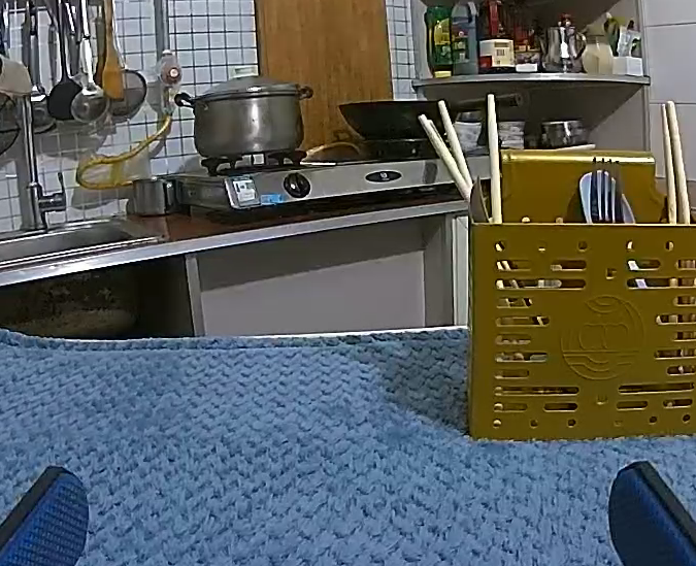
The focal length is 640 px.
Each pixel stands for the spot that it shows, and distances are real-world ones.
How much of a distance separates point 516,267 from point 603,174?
10.8cm

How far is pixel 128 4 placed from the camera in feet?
4.755

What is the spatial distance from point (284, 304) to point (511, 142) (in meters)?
1.081

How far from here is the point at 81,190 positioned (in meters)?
1.446

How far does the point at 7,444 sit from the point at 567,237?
0.363 m

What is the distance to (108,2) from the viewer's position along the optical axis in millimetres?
1395

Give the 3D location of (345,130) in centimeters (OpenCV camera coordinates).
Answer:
(-0.6, -44.0, 180.8)

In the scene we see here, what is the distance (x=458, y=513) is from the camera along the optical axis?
29.1 cm

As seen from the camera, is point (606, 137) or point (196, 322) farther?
point (606, 137)

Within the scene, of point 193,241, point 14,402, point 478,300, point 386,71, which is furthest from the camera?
point 386,71

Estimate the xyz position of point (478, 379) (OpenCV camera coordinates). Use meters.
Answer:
(0.074, 0.055, 0.354)

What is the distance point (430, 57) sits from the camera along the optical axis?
1937 millimetres

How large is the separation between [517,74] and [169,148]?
100.6 cm

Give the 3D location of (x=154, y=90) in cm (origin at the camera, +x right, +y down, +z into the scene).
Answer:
(-48.9, -49.0, 151.4)

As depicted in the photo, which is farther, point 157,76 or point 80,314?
point 157,76

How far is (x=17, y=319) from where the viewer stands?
1.015 m

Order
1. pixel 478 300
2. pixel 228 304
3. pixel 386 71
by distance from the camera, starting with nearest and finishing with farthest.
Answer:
pixel 478 300 → pixel 228 304 → pixel 386 71

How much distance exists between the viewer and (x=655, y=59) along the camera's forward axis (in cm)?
173.5

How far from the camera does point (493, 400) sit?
0.355 meters

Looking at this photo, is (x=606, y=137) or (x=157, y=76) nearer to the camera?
(x=157, y=76)

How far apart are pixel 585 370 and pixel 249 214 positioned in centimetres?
96.6

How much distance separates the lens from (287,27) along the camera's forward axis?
1.679m

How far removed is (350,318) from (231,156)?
42.6 centimetres
